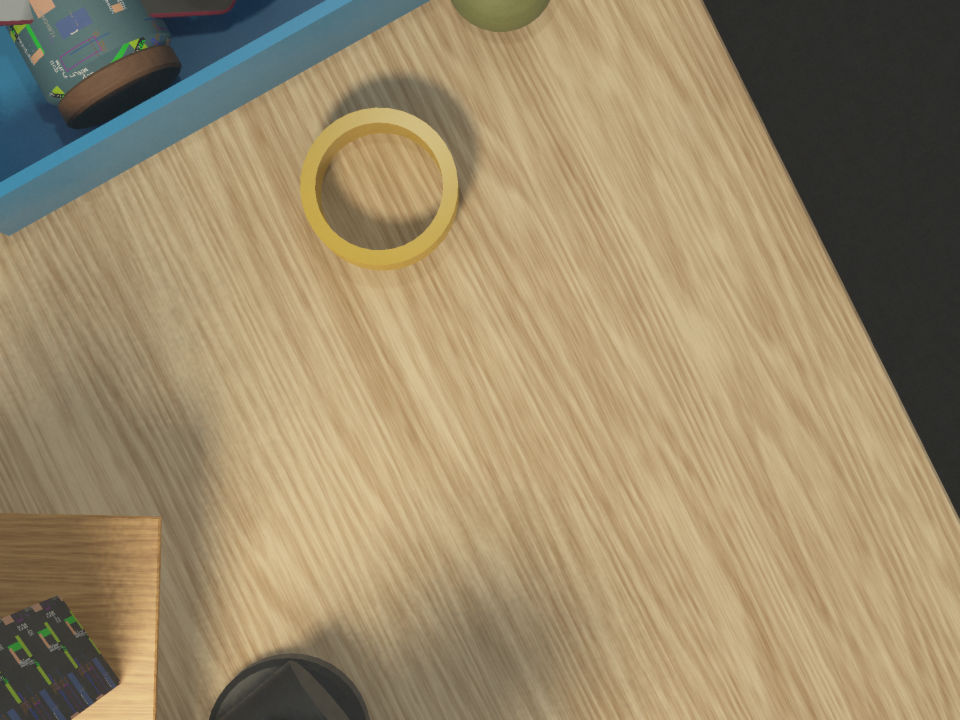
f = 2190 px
(1) Estimate the camera's range to the jar at [96, 56]. I need it in feet. Number only.
Solution: 4.1
(2) Give me the direct distance from point [134, 651] to the jar at [96, 56]. I need it in feet. Number only.
Solution: 1.1
(3) which of point [351, 230] and point [134, 651] does the camera see from farther away
Solution: point [351, 230]
(4) camera to point [519, 8] distance pls
I need it in feet. Number only.
Solution: 4.3
